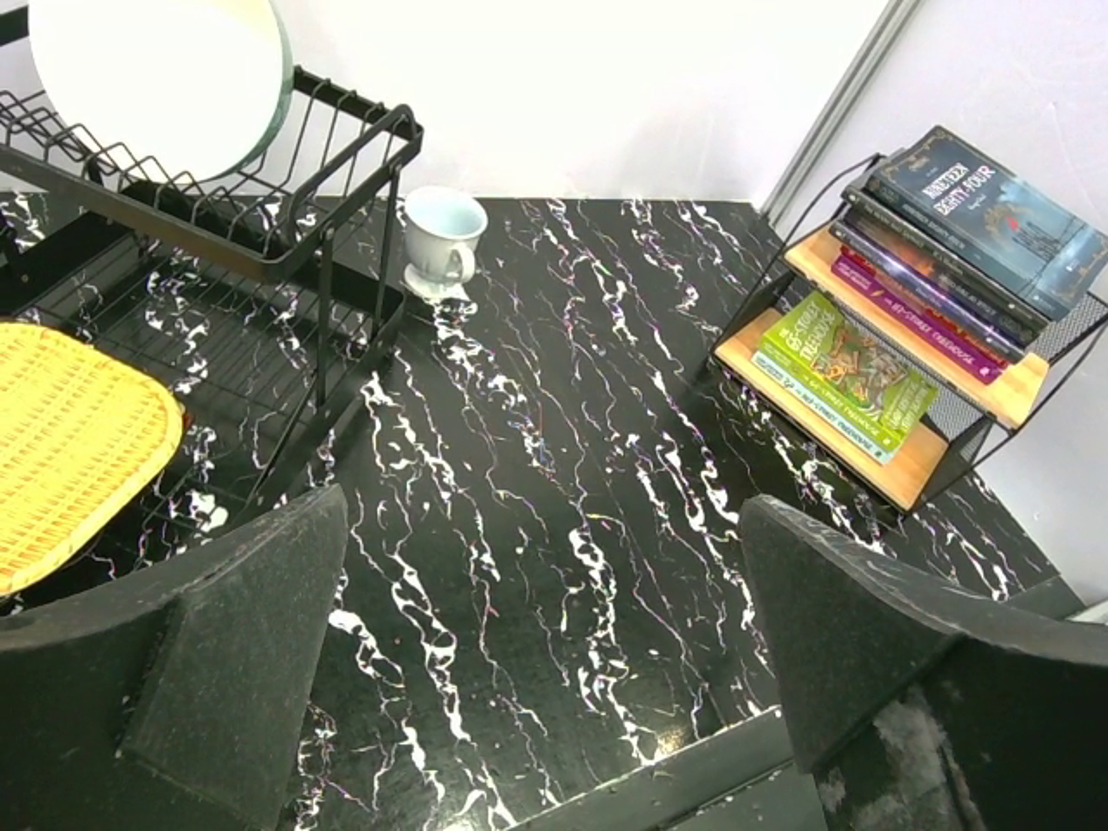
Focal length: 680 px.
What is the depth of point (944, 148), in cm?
68.2
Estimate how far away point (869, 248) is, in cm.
66.3
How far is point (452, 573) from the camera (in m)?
0.56
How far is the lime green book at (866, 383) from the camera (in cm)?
77.9
